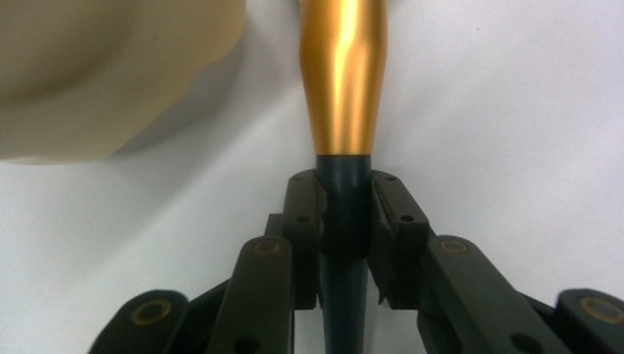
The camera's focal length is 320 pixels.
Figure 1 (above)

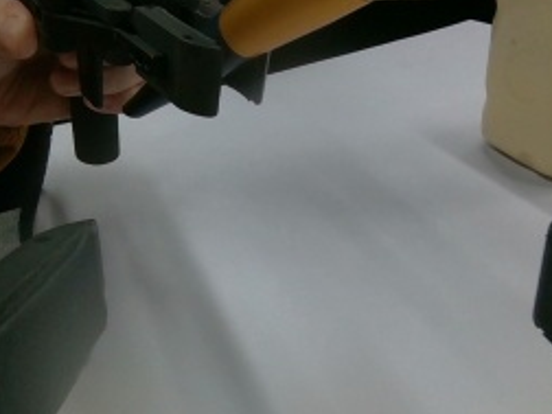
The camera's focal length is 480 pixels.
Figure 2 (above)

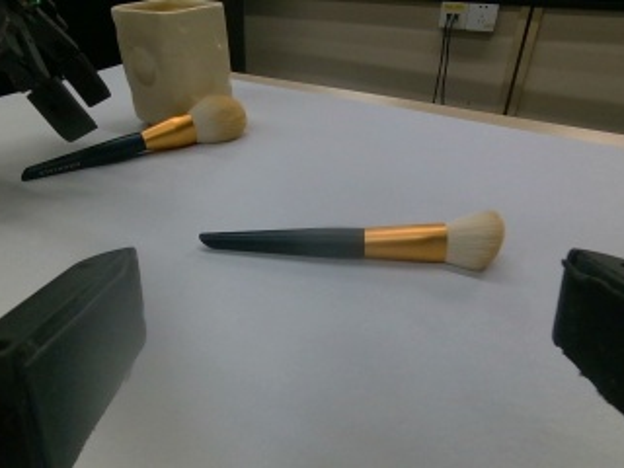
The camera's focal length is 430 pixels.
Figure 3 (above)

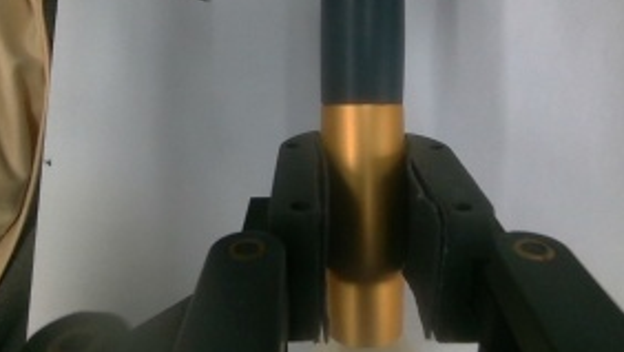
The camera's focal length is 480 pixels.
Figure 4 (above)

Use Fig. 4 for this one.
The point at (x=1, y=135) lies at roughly 238 millimeters from the camera.
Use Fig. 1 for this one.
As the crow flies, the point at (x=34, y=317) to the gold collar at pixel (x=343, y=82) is 130 millimeters.
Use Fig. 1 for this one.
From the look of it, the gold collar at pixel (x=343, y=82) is 74 millimeters from the camera.
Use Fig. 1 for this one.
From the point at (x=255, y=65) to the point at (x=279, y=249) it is 70 millimeters.
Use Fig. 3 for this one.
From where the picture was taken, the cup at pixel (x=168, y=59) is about 366 millimeters away.
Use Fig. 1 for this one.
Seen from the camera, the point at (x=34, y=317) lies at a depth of 110 millimeters.
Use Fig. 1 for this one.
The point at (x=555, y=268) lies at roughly 114 millimeters from the camera.
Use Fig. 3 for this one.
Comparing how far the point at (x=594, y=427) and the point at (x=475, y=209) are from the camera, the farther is the point at (x=475, y=209).
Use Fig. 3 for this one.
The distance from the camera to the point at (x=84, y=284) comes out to 71 millimeters.
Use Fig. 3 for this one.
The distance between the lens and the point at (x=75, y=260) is 248 millimeters.
